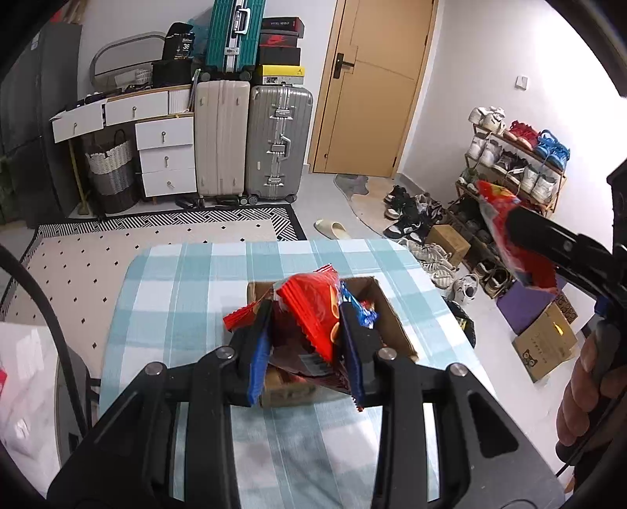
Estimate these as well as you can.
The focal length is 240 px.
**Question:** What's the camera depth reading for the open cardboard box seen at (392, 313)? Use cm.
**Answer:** About 34.0 centimetres

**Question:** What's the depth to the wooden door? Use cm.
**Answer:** About 169.8 centimetres

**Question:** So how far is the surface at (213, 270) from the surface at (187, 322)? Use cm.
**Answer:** About 14.0 centimetres

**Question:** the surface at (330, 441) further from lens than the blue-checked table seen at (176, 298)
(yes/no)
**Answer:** No

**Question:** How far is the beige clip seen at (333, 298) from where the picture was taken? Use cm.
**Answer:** I can't answer that: there isn't a beige clip in the photo.

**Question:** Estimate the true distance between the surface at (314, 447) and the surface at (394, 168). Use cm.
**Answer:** About 251.5 centimetres

